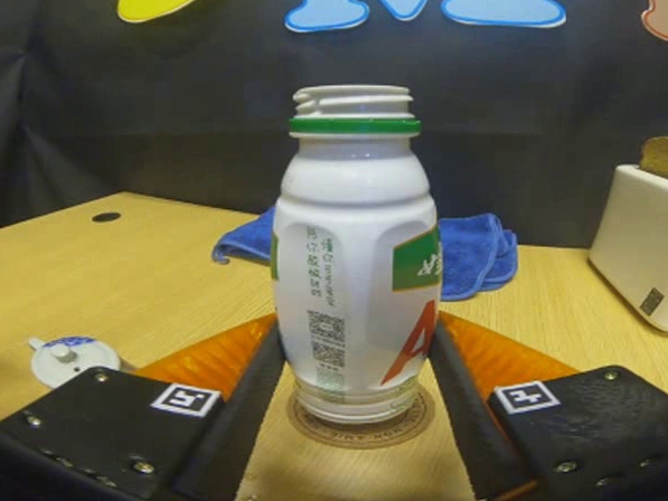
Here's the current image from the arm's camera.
Suppose the white toaster and the bottle located at column 354, row 215 traded spots. Would the white toaster then be farther from the camera than the bottle located at column 354, row 215?
1) yes
2) no
=> 2)
If the image were mistakenly rotated 180 degrees, which side of centre would the white toaster land on, right or left?
1) left
2) right
=> 1)
Should the camera pan left to bring the white toaster to the centre of the shot?
1) yes
2) no
=> 2)
If the gripper always grabs whichever remaining object is closest to the camera, would it grab the white toaster later than the bottle located at column 354, row 215?
1) yes
2) no
=> 1)
